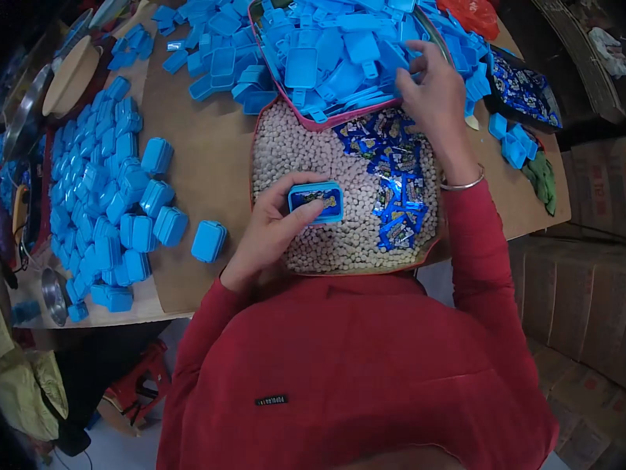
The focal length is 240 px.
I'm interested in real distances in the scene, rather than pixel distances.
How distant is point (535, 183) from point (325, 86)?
1.750 ft

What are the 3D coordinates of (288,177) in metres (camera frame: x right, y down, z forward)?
(-0.028, -0.064, 0.262)

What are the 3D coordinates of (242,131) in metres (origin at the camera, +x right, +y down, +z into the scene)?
(-0.124, -0.179, 0.378)

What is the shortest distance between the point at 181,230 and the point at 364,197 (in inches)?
11.99

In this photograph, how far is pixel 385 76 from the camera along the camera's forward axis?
27.8 cm

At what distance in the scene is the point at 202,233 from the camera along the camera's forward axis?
337 mm

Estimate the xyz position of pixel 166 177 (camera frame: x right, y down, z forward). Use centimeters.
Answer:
(-27.5, -10.8, 38.3)

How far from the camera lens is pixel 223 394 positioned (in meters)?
0.17

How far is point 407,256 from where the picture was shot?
35.4 centimetres

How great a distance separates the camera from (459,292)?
0.30 m

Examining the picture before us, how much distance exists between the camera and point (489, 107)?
0.39m

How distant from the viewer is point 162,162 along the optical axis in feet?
1.14

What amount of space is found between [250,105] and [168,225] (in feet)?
0.79

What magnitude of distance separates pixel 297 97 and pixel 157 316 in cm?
45.2

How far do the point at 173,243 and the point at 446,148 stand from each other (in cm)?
41.2

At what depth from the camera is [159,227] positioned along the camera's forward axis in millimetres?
341

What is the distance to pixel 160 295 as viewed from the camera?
0.39 meters

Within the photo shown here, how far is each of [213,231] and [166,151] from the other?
181mm
